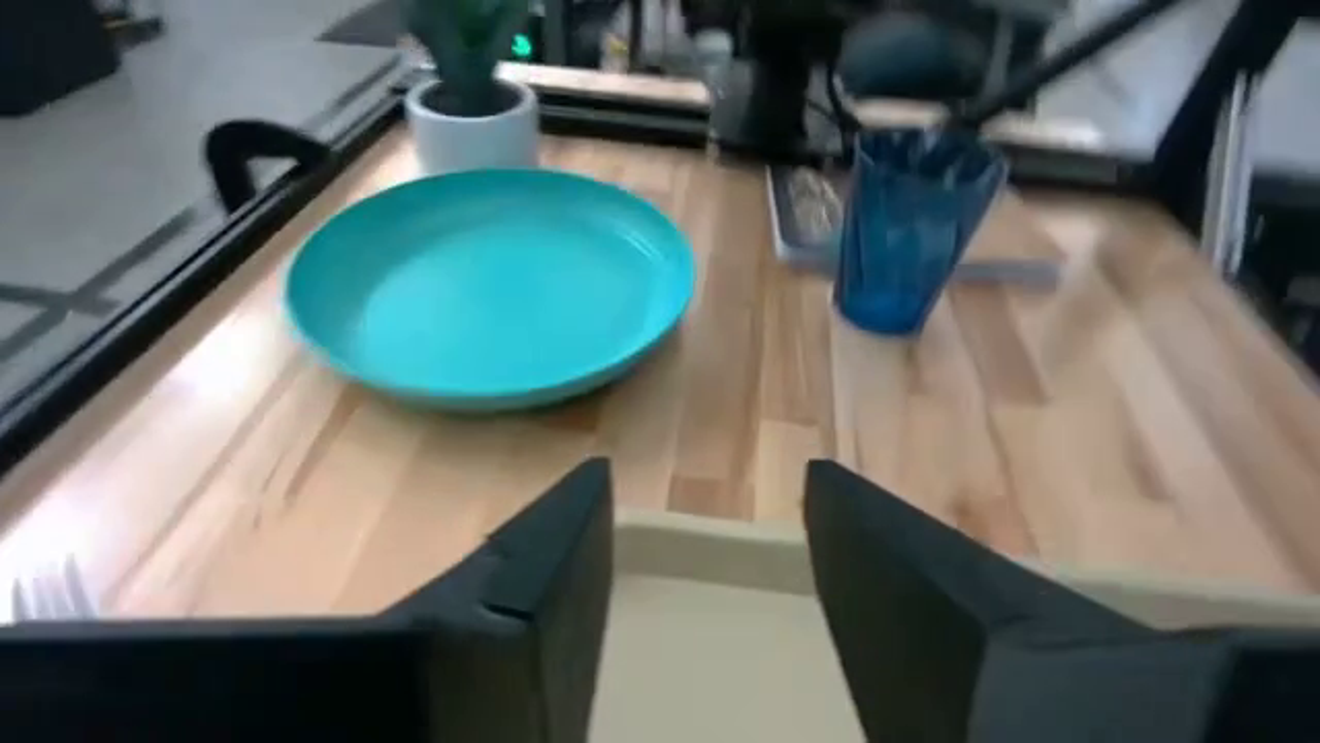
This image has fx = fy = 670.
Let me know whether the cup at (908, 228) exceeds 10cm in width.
No.
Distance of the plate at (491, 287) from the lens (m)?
0.444
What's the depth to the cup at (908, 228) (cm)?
39.3
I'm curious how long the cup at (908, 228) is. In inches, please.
5.1
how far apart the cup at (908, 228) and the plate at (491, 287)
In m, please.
0.265
